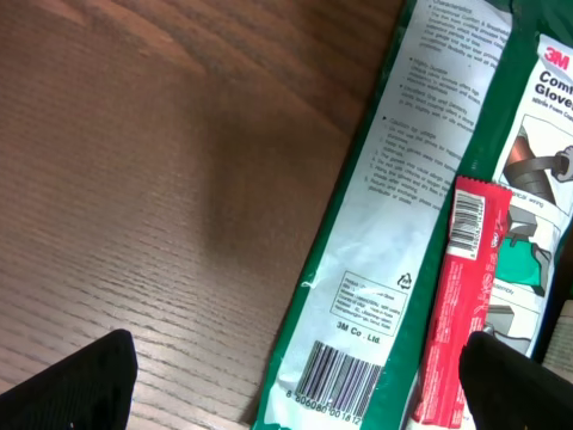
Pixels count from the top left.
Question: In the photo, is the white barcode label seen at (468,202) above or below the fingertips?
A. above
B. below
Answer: A. above

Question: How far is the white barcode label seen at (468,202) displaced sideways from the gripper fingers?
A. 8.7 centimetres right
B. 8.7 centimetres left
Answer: A. 8.7 centimetres right

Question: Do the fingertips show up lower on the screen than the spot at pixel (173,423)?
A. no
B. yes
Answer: A. no

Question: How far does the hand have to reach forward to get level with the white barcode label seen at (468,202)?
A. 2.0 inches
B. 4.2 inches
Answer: B. 4.2 inches

